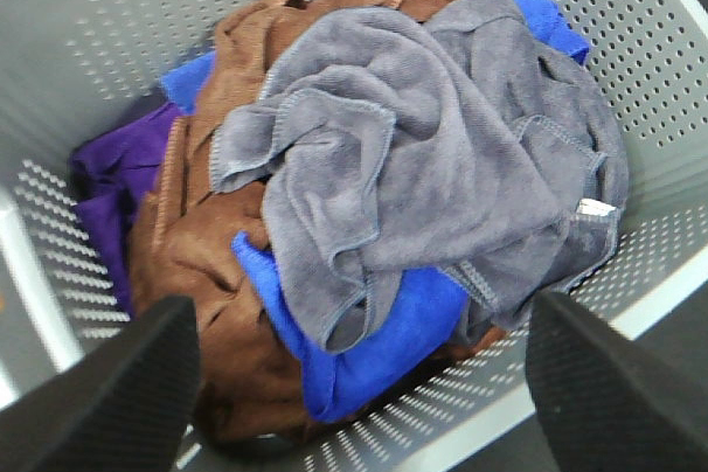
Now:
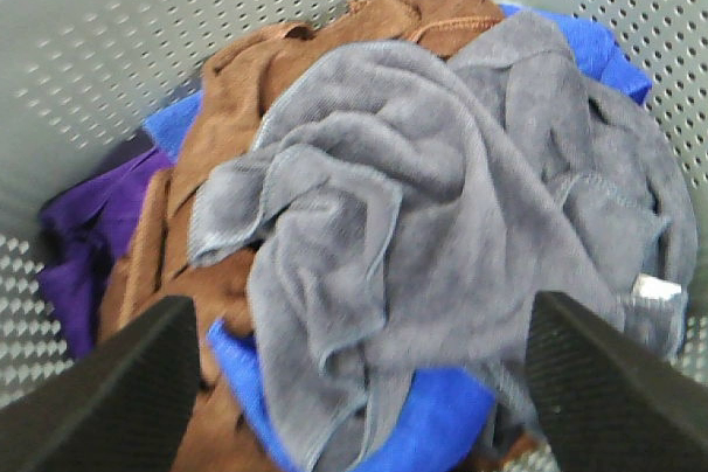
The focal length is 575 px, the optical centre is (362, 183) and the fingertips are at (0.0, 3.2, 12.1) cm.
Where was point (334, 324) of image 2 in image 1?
[338, 233]
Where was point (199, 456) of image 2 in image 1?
[228, 344]
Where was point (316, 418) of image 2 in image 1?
[326, 305]
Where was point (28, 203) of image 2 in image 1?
[63, 147]
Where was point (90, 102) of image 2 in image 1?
[120, 56]
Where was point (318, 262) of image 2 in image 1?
[322, 186]
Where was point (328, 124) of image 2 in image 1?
[326, 75]
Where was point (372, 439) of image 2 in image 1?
[371, 324]
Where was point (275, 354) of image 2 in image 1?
[289, 259]
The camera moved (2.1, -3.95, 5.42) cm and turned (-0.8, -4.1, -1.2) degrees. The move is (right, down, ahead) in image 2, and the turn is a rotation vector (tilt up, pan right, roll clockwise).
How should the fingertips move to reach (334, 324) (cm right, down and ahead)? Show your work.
In image 1: (338, 233)
Lens distortion: small
Without the rotation = (338, 233) rotated by (0.8, 4.1, 1.2) degrees = (378, 225)
Shift in y = 225 - 324 = -99 px
Pixels from centre = 225 - 183 = 42 px
Depth = (focal length * move down - pixels from centre * move ahead) / shift = (575 * (-3.95) - 42 * 5.42) / (-99) = (-2271.25 - 227.64) / (-99) = -2498.89 / (-99) = 25.2 cm
Right of the camera = (x - centre x) * depth / focal length = (334 - 362) * 25.2 / 575 = -1.2 cm
Down from the camera = (y - centre y) * depth / focal length = (324 - 183) * 25.2 / 575 = 6.2 cm
From the fingertips = (right, down, depth) - fingertips = (-1.2, 6.2, 25.2) - (0.0, 3.2, 12.1) = (-1.2, 3.0, 13.1) cm
Between the fingers? no
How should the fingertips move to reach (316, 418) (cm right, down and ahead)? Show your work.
In image 1: (326, 305)
Lens distortion: small
Without the rotation = (326, 305) rotated by (0.8, 4.1, 1.2) degrees = (365, 296)
Shift in y = 296 - 418 = -122 px
Pixels from centre = 296 - 183 = 113 px
Depth = (focal length * move down - pixels from centre * move ahead) / shift = (575 * (-3.95) - 113 * 5.42) / (-122) = (-2271.25 - 612.46) / (-122) = -2883.71 / (-122) = 23.6 cm
Right of the camera = (x - centre x) * depth / focal length = (316 - 362) * 23.6 / 575 = -1.9 cm
Down from the camera = (y - centre y) * depth / focal length = (418 - 183) * 23.6 / 575 = 9.6 cm
From the fingertips = (right, down, depth) - fingertips = (-1.9, 9.6, 23.6) - (0.0, 3.2, 12.1) = (-1.9, 6.4, 11.5) cm
Between the fingers? no
